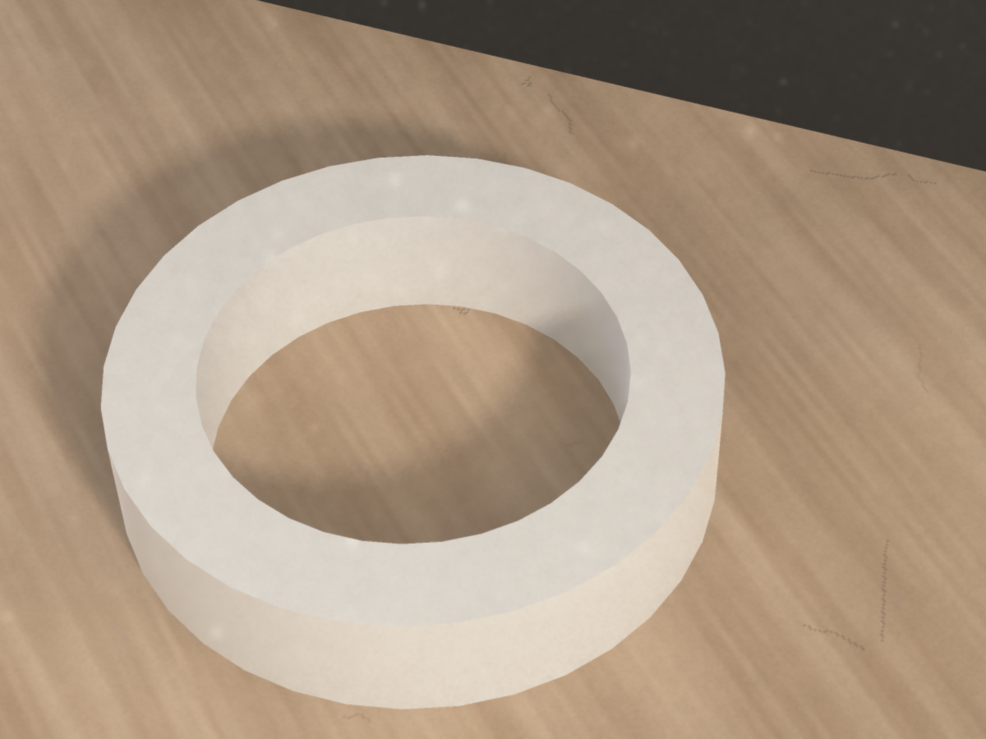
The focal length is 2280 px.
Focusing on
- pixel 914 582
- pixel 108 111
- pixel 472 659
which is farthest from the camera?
pixel 108 111

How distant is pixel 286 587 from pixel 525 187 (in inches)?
3.93

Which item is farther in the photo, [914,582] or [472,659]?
[914,582]

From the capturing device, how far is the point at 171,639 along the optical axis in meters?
0.391

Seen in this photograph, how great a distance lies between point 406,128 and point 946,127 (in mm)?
110

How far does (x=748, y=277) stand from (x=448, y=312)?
59mm

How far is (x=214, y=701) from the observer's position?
38.3 cm

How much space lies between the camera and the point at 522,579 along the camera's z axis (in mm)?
369

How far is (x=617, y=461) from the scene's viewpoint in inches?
15.16

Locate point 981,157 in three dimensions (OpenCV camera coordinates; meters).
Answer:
(0.099, -0.043, 0.462)

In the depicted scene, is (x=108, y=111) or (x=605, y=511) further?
(x=108, y=111)

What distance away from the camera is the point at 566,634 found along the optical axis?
376 millimetres

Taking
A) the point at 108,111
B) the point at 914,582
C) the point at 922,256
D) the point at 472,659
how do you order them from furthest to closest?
the point at 108,111 > the point at 922,256 > the point at 914,582 > the point at 472,659

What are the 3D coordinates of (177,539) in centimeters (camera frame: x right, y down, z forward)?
(-5.2, 2.8, 37.5)

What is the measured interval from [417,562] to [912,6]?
154mm

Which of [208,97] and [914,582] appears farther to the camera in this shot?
[208,97]

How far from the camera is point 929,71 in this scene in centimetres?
45.1

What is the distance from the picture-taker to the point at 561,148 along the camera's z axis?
47.1cm

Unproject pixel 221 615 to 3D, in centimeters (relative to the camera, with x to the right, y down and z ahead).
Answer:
(-4.5, 4.1, 37.8)

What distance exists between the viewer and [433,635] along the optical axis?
1.200 feet

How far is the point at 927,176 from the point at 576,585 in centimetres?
14.2

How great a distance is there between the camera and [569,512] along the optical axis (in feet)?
1.240

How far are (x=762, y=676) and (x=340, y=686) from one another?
7.1cm
